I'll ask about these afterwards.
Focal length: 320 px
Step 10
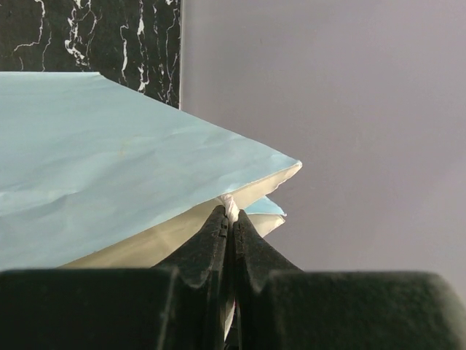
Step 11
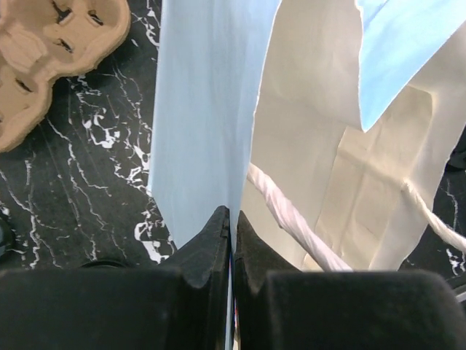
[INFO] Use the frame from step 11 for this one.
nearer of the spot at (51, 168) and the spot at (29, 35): The spot at (29, 35).
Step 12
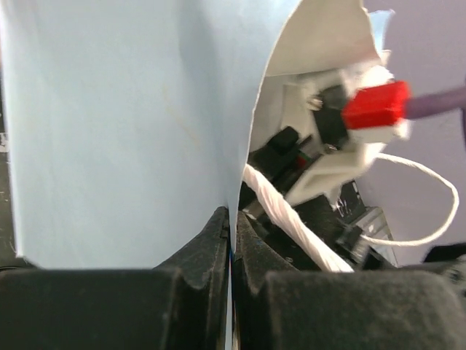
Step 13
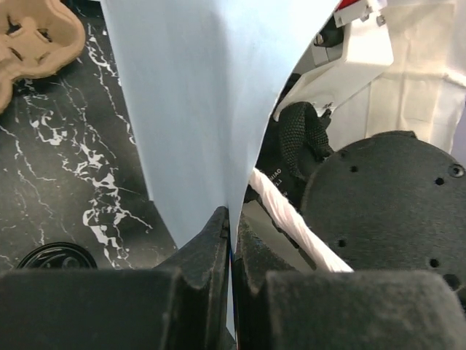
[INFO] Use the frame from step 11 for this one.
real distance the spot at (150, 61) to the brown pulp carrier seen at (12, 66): 13.5 centimetres.
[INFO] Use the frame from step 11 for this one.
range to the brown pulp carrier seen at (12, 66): 30.2 centimetres.
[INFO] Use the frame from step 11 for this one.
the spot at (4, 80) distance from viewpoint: 33.6 centimetres.
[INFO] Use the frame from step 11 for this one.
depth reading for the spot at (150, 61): 36.5 centimetres.
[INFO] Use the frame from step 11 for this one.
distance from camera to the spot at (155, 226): 36.4 centimetres.
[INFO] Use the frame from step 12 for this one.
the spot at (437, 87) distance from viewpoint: 50.5 centimetres.
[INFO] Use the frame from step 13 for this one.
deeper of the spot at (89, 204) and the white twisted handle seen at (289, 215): The spot at (89, 204).
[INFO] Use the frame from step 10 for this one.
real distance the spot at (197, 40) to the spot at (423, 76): 43.1 centimetres.
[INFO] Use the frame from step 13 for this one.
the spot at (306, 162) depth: 18.6 centimetres.
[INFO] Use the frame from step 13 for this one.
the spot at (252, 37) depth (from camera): 11.2 centimetres.
